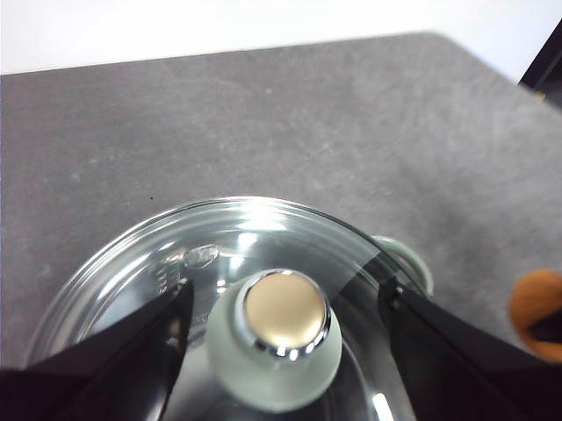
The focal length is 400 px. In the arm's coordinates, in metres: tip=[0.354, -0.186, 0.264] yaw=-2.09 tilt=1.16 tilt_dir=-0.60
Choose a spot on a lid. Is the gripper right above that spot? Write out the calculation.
Lid: pixel (287, 344)
Spot straight below the gripper: (257, 386)
Offset right in the picture ~ 0.010 m
Offset up in the picture ~ 0.009 m
Picture right, in the arm's axes = (cos(yaw), sin(yaw)) = (cos(-2.09), sin(-2.09)) = (-0.496, -0.868)
Picture up, in the arm's axes = (-sin(yaw), cos(yaw)) = (0.868, -0.496)
Move = offset right * picture right + offset up * picture up = 0.010 * (-0.496, -0.868) + 0.009 * (0.868, -0.496) = (0.003, -0.013) m
New position = tip + move = (0.354, -0.186) + (0.003, -0.013) = (0.357, -0.199) m
Distance to move = sqrt(0.003**2 + (-0.013)**2) = 0.013 m
Lined up (within 0.02 m)? 0.013 < 0.02, so yes
